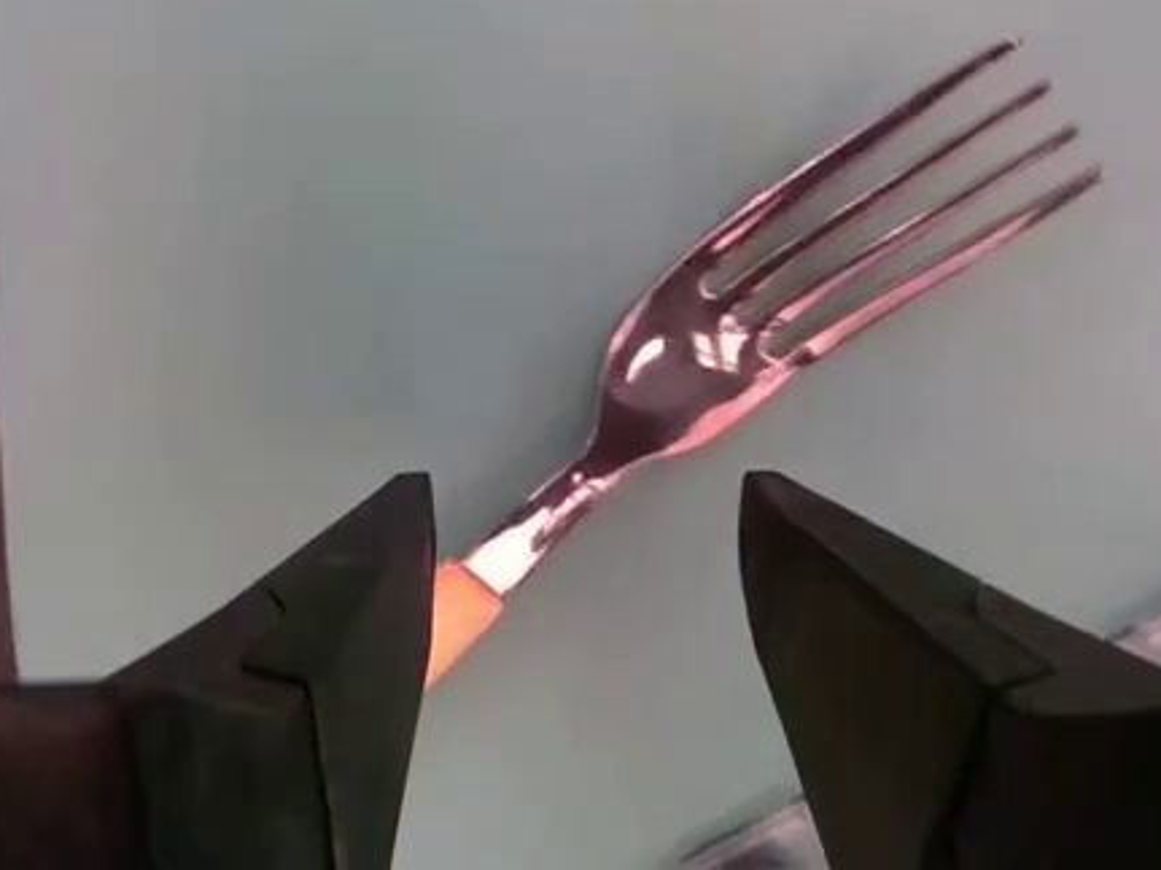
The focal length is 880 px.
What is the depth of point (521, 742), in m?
0.148
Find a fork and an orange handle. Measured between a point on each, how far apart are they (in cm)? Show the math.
Fork: at (707, 346), depth ~ 12.2 cm
Orange handle: at (467, 604), depth ~ 13.2 cm
Offset in the image plane ~ 5.1 cm
Depth offset = 13.2 - 12.2 = 1.0 cm
Distance = sqrt(offset in the image plane**2 + depth offset**2) = sqrt(5.1**2 + 1.0**2) = 5.2 cm
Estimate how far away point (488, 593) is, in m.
0.133
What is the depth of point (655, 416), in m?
0.125
